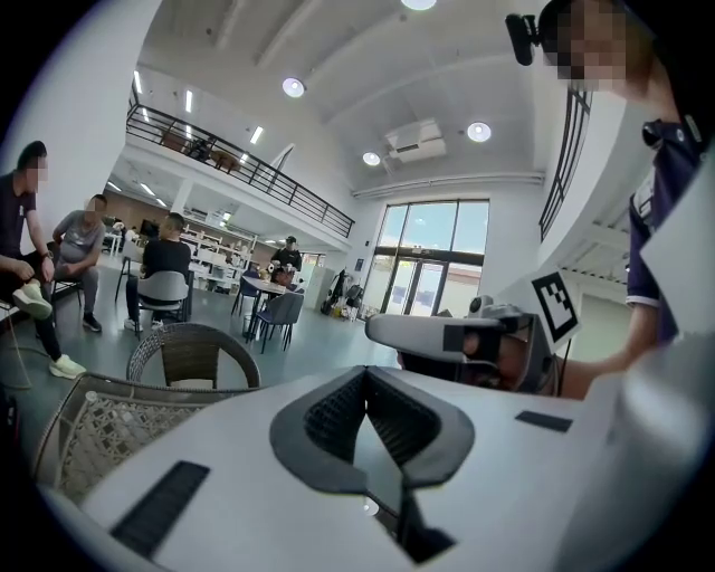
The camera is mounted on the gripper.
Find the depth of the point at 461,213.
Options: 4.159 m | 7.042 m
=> 4.159 m
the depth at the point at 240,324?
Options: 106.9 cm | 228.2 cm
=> 228.2 cm
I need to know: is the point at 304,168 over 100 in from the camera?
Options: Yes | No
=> Yes
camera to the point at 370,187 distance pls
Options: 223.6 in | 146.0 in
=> 223.6 in
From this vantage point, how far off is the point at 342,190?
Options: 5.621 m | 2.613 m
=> 5.621 m
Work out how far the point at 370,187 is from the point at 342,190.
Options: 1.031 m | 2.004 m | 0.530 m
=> 1.031 m
